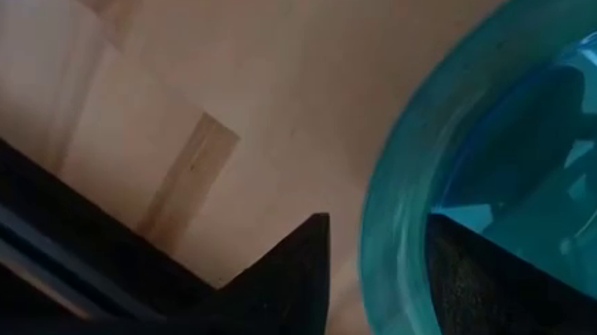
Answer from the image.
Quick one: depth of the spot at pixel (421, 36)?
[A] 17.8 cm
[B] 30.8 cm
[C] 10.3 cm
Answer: [C]
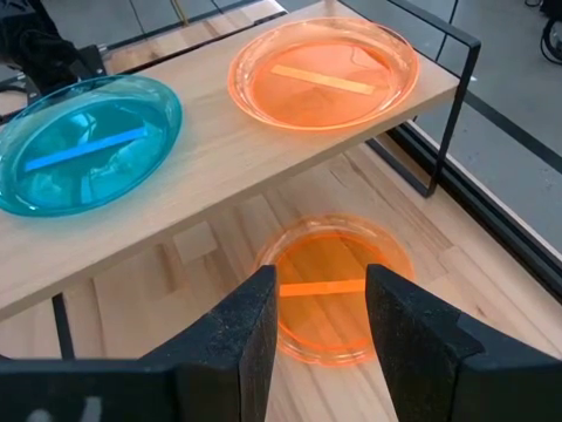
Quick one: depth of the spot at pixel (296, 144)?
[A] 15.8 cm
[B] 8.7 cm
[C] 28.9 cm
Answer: [C]
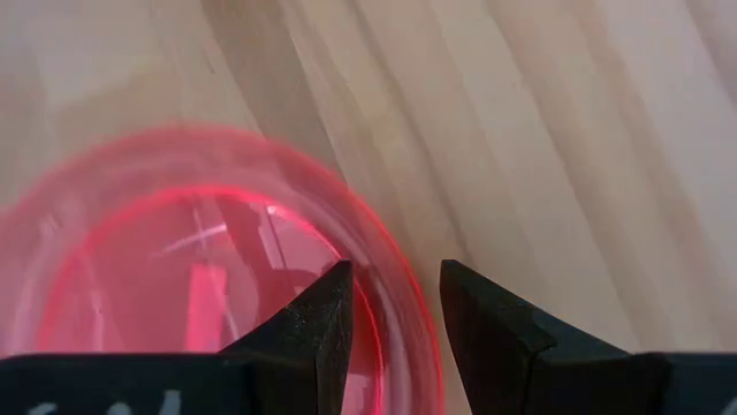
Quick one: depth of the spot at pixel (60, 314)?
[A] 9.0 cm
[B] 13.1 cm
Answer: [B]
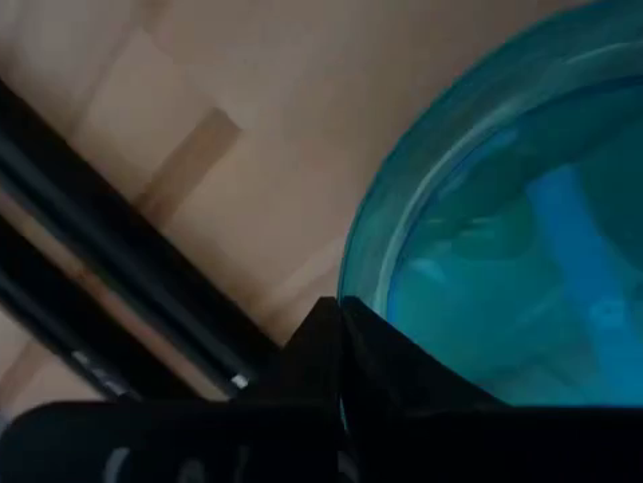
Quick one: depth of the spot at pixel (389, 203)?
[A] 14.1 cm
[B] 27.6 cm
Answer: [A]
